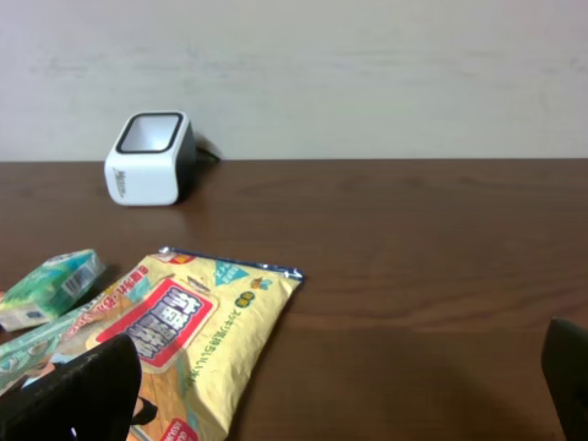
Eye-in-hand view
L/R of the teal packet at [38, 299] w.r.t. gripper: Left
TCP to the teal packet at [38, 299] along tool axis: 18 centimeters
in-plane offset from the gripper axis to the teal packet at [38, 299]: Left by 23 centimeters, then down by 11 centimeters
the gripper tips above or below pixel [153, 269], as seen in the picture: Below
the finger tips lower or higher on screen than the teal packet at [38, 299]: Lower
